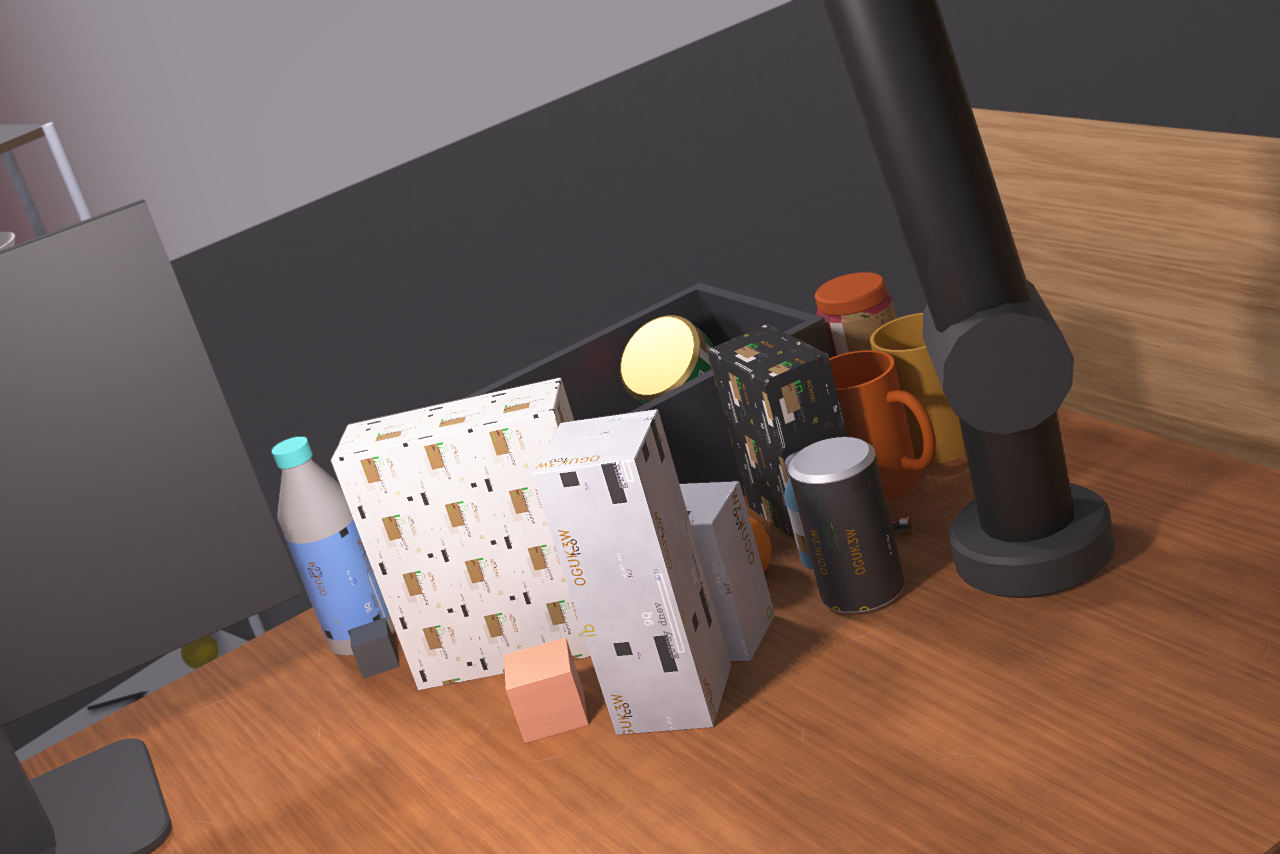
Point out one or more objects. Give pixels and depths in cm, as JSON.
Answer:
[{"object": "cube", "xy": [545, 690], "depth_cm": 123.4}, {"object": "box", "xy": [774, 410], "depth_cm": 134.7}]

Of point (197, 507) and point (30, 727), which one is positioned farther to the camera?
point (30, 727)

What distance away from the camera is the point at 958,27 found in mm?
5832

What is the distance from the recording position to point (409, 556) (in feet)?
4.27

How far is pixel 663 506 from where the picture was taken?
1.16m

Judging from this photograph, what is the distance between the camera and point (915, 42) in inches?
43.27

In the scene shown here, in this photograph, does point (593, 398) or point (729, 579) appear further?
point (593, 398)

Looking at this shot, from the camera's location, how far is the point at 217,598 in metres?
1.30

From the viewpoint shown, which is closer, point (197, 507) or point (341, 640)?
point (197, 507)

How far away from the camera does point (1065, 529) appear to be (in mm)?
1253

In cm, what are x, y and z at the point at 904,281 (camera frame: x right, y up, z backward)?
(60.7, 33.4, -389.5)

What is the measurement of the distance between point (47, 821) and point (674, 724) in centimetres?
48.4

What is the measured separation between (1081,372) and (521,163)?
4.15m

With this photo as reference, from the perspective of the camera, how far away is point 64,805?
1.32m

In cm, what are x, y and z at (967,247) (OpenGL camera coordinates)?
(22.3, 12.2, -115.6)

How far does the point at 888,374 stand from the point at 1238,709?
430 millimetres

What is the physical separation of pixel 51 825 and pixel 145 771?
8.0cm

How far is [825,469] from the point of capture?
1.25 meters
